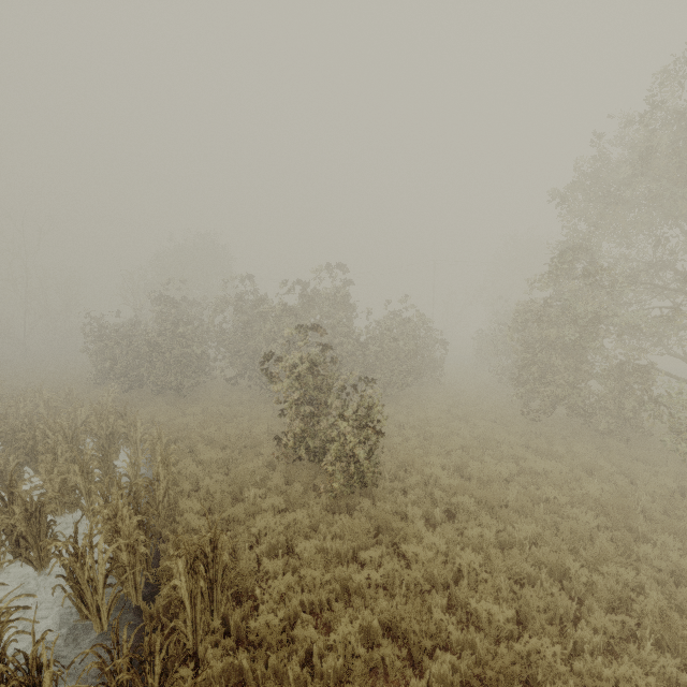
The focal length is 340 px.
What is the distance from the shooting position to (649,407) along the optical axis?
1086 cm

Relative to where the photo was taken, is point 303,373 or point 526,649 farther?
point 303,373

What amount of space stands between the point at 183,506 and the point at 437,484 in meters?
6.60

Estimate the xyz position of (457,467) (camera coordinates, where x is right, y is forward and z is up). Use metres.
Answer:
(3.65, 10.97, -3.96)

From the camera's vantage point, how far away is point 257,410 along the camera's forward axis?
16609mm

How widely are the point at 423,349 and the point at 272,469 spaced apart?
1377 centimetres

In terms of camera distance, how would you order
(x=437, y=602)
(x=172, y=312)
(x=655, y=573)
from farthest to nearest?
(x=172, y=312)
(x=655, y=573)
(x=437, y=602)

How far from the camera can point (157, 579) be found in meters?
6.34

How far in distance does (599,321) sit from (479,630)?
35.2 ft

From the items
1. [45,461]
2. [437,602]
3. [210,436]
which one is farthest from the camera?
[210,436]

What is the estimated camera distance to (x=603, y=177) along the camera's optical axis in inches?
530

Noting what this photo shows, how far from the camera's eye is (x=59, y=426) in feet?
36.8

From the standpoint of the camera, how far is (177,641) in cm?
529

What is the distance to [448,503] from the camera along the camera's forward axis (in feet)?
28.0

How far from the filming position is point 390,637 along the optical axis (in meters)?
5.18

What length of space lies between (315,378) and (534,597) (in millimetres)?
6537

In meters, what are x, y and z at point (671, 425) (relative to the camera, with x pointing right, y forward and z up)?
(10.03, 10.51, -2.51)

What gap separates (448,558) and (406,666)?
6.80ft

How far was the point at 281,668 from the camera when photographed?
15.3 ft

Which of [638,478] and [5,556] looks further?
[638,478]

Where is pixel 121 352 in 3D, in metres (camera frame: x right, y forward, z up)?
(-12.79, 19.81, -0.53)

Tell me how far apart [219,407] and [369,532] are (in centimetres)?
1123

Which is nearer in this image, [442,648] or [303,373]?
[442,648]
